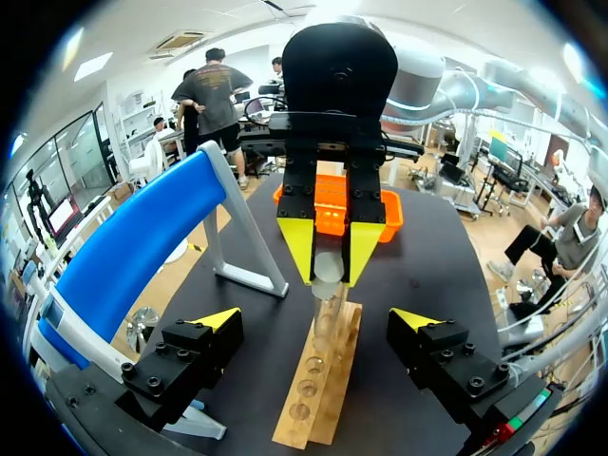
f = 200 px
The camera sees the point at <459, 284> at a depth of fourteen inches.
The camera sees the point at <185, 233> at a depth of seven inches.
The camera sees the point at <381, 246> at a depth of eighteen inches.
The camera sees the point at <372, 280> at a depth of fifteen inches.
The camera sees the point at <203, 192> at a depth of eight inches.
